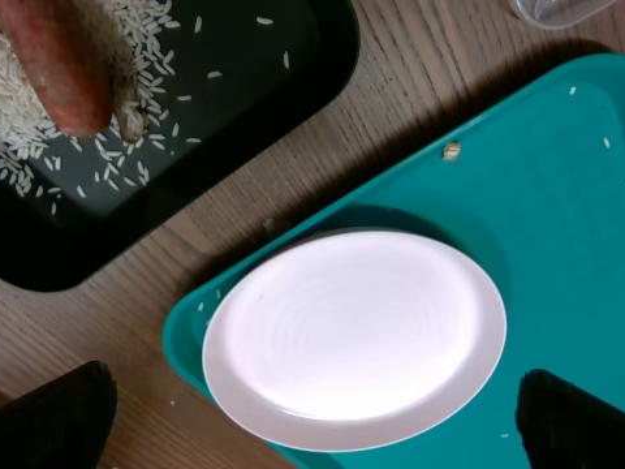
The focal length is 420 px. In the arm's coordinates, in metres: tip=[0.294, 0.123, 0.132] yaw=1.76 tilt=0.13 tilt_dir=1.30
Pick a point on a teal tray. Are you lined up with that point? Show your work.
Teal tray: pixel (529, 203)
Where the gripper would land: (284, 166)
Gap right in the picture ≈ 0.139 m
Gap up in the picture ≈ -0.026 m
Picture right, in the arm's axes = (cos(yaw), sin(yaw)) = (cos(1.76), sin(1.76)) = (-0.188, 0.982)
Picture up, in the arm's axes = (-sin(yaw), cos(yaw)) = (-0.982, -0.188)
Move = gap right × picture right + gap up × picture up = 0.139 × (-0.188, 0.982) + (-0.026) × (-0.982, -0.188) = (-0.001, 0.141) m
Target = tip + move = (0.294, 0.123) + (-0.001, 0.141) = (0.293, 0.264) m
Distance to move = √((-0.001)² + 0.141²) = 0.141 m
Lined up (within 0.02 m)? 0.141 ≥ 0.02, so no
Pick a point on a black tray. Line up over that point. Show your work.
Black tray: pixel (39, 249)
Where the gripper would land: (284, 166)
Gap right in the picture ≈ -0.121 m
Gap up in the picture ≈ -0.032 m
Picture right, in the arm's axes = (cos(yaw), sin(yaw)) = (cos(1.76), sin(1.76)) = (-0.188, 0.982)
Picture up, in the arm's axes = (-sin(yaw), cos(yaw)) = (-0.982, -0.188)
Move = gap right × picture right + gap up × picture up = -0.121 × (-0.188, 0.982) + (-0.032) × (-0.982, -0.188) = (0.054, -0.113) m
Target = tip + move = (0.294, 0.123) + (0.054, -0.113) = (0.348, 0.010) m
Distance to move = √(0.054² + (-0.113)²) = 0.125 m
Lined up already (within 0.02 m)? 0.125 ≥ 0.02, so no
